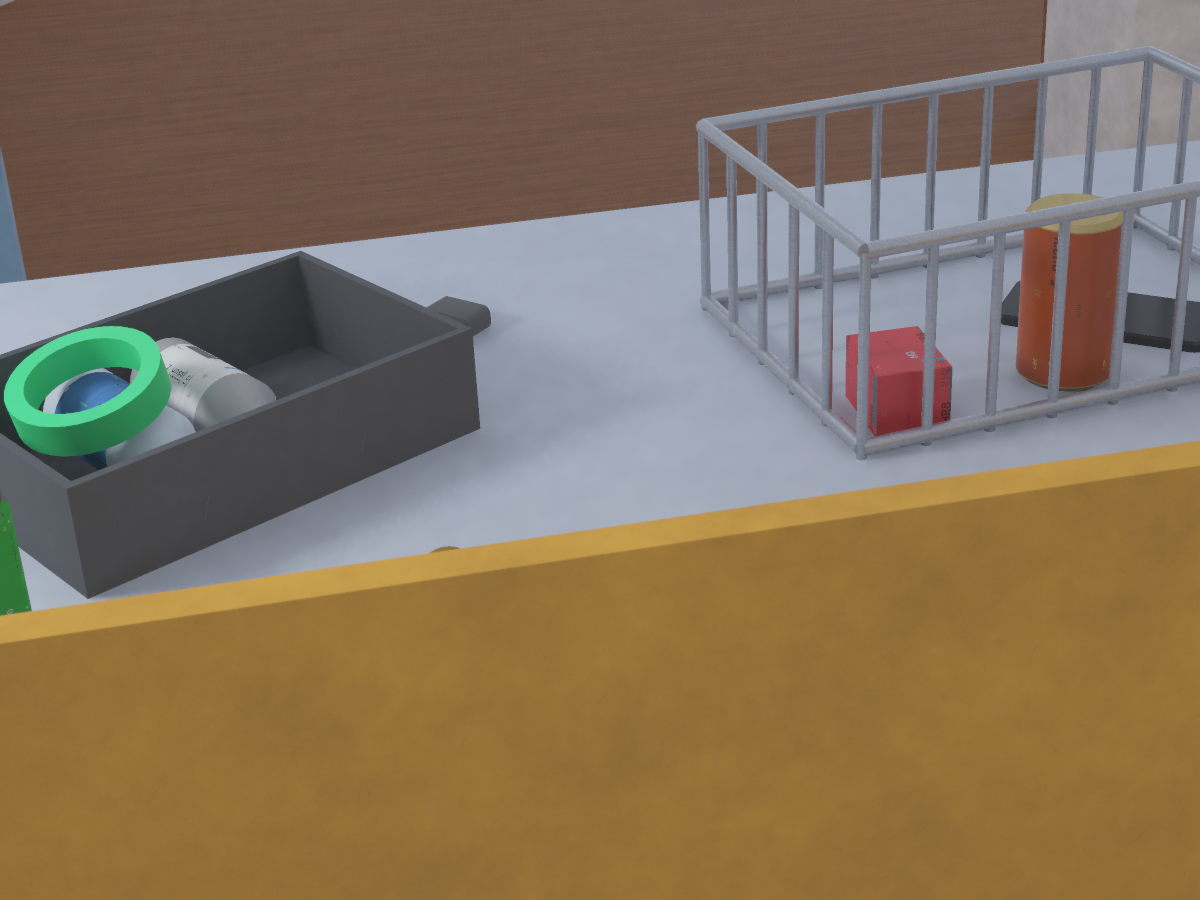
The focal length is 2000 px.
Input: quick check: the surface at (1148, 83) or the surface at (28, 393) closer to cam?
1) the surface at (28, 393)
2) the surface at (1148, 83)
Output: 1
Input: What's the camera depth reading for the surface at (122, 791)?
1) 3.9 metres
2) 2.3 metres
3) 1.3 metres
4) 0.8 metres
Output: 4
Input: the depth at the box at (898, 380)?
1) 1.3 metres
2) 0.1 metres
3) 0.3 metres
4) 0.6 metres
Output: 1
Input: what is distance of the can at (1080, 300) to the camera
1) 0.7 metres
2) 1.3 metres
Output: 2
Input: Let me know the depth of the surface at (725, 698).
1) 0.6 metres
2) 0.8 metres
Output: 2
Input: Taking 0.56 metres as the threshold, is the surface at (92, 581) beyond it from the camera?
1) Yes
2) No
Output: 1
